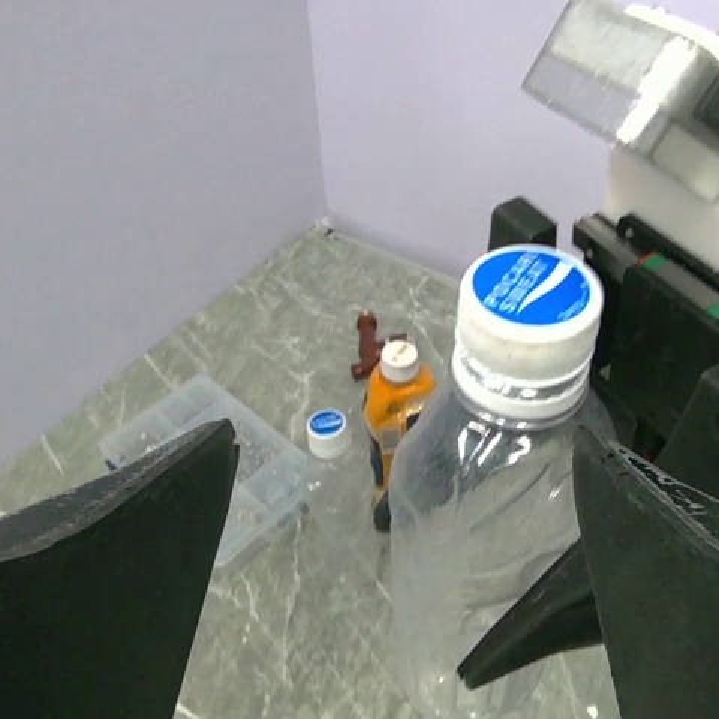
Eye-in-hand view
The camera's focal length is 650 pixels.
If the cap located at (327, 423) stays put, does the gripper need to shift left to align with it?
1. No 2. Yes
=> 2
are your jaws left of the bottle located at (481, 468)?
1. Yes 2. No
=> 1
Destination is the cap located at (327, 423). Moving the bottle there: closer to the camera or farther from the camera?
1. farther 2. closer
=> 1
